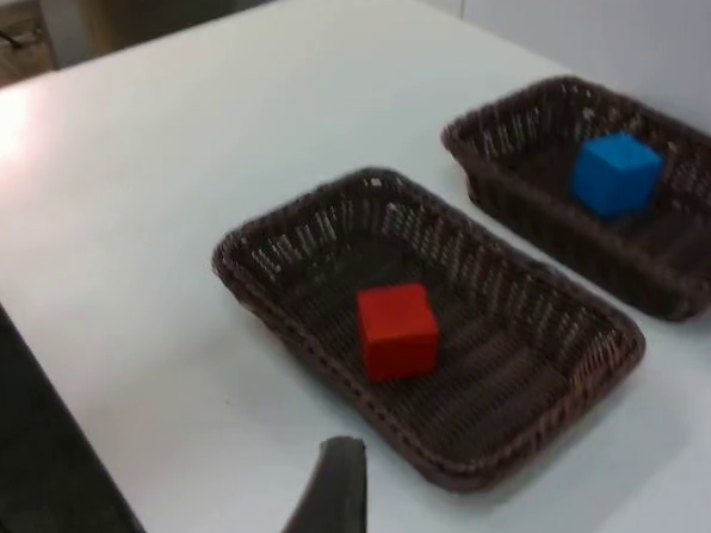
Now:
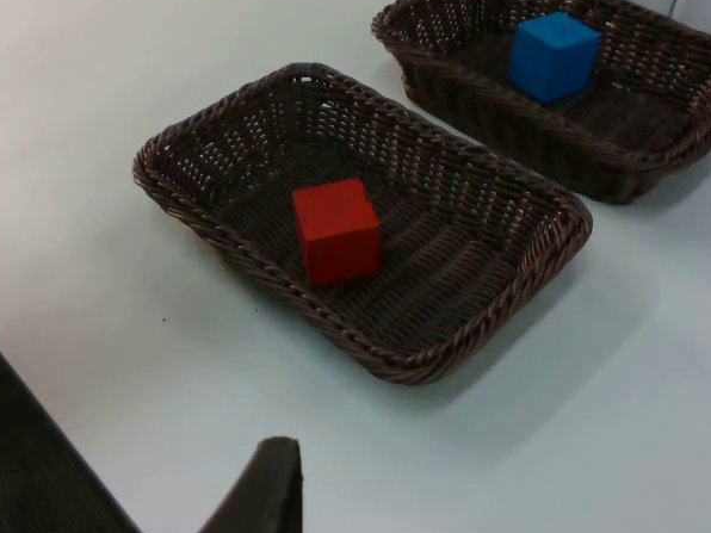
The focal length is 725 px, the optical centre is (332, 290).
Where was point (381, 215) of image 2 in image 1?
[439, 316]
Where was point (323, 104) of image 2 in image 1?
[390, 205]
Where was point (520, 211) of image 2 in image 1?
[575, 325]
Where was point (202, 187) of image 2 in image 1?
[272, 277]
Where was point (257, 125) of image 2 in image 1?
[326, 221]
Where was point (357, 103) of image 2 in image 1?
[423, 208]
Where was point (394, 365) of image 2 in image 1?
[446, 472]
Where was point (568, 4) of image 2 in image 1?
[632, 125]
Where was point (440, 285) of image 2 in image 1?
[493, 391]
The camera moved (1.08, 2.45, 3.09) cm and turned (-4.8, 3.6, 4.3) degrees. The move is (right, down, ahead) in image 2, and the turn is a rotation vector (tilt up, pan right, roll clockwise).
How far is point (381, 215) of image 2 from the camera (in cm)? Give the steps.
Match in image 1: (439, 316)
Lens distortion: small
Corrected for the turn = (439, 316) rotated by (4.8, -3.6, -4.3) degrees = (392, 249)
Parallax in y = 249 - 215 = 34 px
Pixels from centre = 249 - 290 = -41 px
Depth = (focal length · move down - pixels from centre · move ahead) / parallax = (725 · 2.45 - (-41) · 3.09) / 34 = (1776.25 - (-126.69)) / 34 = 1902.94 / 34 = 56.0 cm
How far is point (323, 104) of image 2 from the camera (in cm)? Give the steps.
Match in image 1: (390, 205)
Lens distortion: small
Corrected for the turn = (390, 205) rotated by (4.8, -3.6, -4.3) degrees = (336, 141)
Parallax in y = 141 - 104 = 37 px
Pixels from centre = 141 - 290 = -149 px
Depth = (focal length · move down - pixels from centre · move ahead) / parallax = (725 · 2.45 - (-149) · 3.09) / 37 = (1776.25 - (-460.41)) / 37 = 2236.66 / 37 = 60.5 cm
